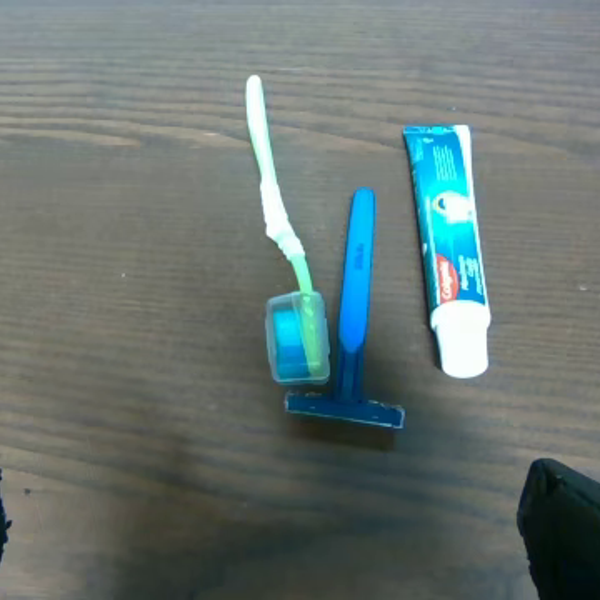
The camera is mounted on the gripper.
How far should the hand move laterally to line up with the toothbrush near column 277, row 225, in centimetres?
1.3cm right

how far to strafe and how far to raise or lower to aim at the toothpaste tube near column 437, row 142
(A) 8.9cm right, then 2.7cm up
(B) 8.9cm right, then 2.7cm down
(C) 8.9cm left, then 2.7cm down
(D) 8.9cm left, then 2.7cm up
(A)

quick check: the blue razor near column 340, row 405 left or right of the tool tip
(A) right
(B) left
(A)

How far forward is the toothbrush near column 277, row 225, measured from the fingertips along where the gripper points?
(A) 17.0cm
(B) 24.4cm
(A)

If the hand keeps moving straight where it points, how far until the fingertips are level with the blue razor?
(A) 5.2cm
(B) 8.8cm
(B)

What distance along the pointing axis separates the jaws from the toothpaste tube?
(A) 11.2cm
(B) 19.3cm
(B)

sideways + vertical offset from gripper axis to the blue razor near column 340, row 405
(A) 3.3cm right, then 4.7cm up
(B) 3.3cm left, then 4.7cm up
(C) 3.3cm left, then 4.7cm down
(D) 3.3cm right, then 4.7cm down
(D)

